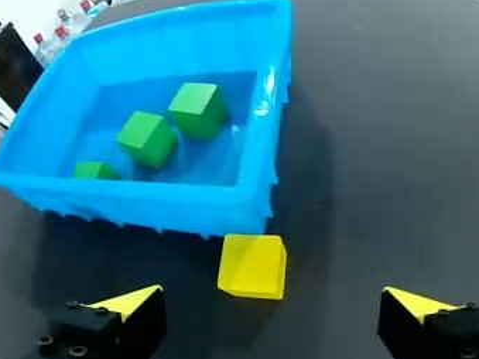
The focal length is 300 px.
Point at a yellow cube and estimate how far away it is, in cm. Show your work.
Location: (252, 265)
Endpoints: (220, 263), (284, 268)
Size in pixels = sqrt((284 - 220)^2 + (268 - 263)^2) = 64 px
Actual size ≈ 3.2 cm
Depth = focal length * actual size / size in pixels = 300 * 3.2 / 64 = 15.0 cm
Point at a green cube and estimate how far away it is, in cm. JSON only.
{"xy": [149, 140], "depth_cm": 19.3}
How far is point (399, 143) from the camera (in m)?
0.204
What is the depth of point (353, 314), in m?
0.153
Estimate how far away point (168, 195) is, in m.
0.122
